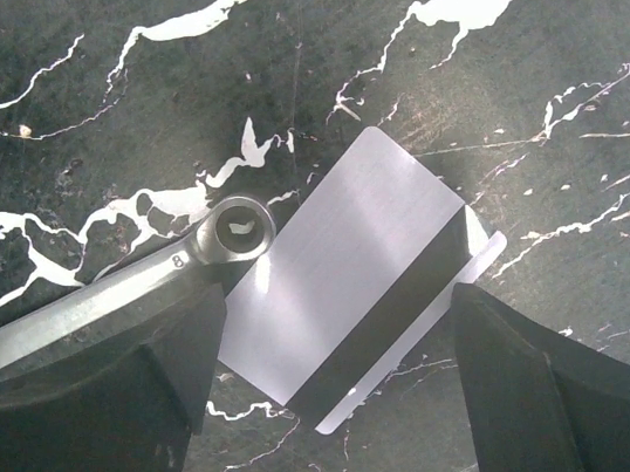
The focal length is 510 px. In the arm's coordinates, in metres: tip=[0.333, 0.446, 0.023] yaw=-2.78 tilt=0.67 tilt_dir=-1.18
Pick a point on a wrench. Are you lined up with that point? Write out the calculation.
Wrench: at (230, 238)
Where the gripper would land if it went straight down: (336, 290)
Error right in the picture ≈ -0.031 m
Error up in the picture ≈ 0.016 m
Picture right, in the arm's axes = (cos(yaw), sin(yaw)) = (cos(-2.78), sin(-2.78)) = (-0.935, -0.354)
Picture up, in the arm's axes = (-sin(yaw), cos(yaw)) = (0.354, -0.935)
Move = error right × picture right + error up × picture up = -0.031 × (-0.935, -0.354) + 0.016 × (0.354, -0.935) = (0.035, -0.004) m
Goal = tip + move = (0.333, 0.446) + (0.035, -0.004) = (0.368, 0.442) m
Length of the move = √(0.035² + (-0.004)²) = 0.035 m
Lined up (within 0.02 m)? 0.035 ≥ 0.02, so no
